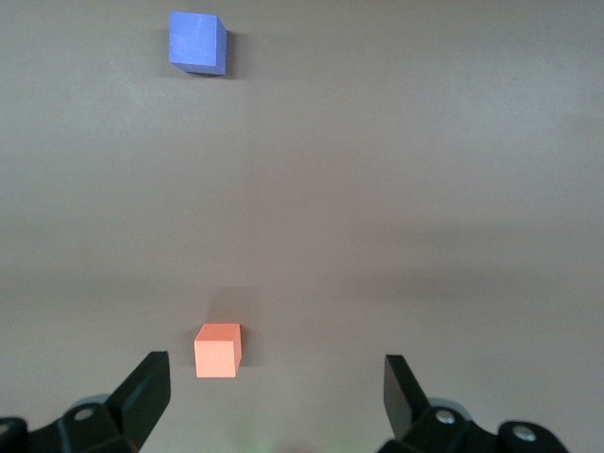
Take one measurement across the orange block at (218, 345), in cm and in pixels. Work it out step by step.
Actual span: about 8.5 cm
Edges: (218, 323), (218, 377)
Span in the image = 377 - 323 = 54 px
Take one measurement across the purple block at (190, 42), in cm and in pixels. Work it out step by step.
Actual span: about 7.5 cm
Edges: (168, 42), (227, 44)
Span in the image = sqrt((227 - 168)^2 + (44 - 42)^2) = 59 px
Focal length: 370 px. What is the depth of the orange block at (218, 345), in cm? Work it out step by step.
Distance from the camera = focal length * actual span / span in the image = 370 * 8.5 / 54 = 58.2 cm
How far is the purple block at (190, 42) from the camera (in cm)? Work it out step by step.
Distance from the camera = focal length * actual span / span in the image = 370 * 7.5 / 59 = 47.0 cm
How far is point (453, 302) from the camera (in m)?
0.608
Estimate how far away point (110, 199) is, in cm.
56.1
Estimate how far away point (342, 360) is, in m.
0.629
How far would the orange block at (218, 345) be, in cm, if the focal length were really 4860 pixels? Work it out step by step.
Distance from the camera = focal length * actual span / span in the image = 4860 * 8.5 / 54 = 765.0 cm
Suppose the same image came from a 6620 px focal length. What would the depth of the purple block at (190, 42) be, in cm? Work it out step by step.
Distance from the camera = focal length * actual span / span in the image = 6620 * 7.5 / 59 = 841.5 cm
